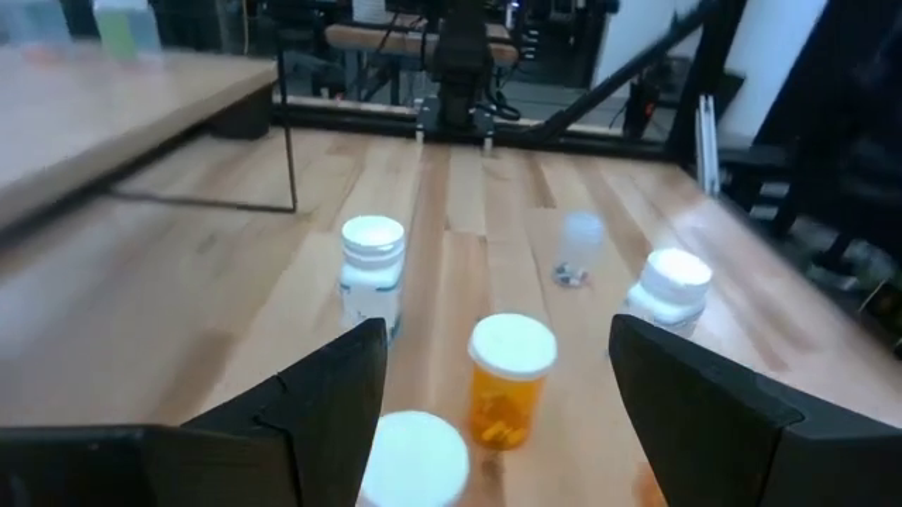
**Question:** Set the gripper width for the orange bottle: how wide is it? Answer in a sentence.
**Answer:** The real-world width of the orange bottle is close to 3.7 cm.

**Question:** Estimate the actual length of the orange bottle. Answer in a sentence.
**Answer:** Lengthwise, the orange bottle comes in at around 7.6 cm.

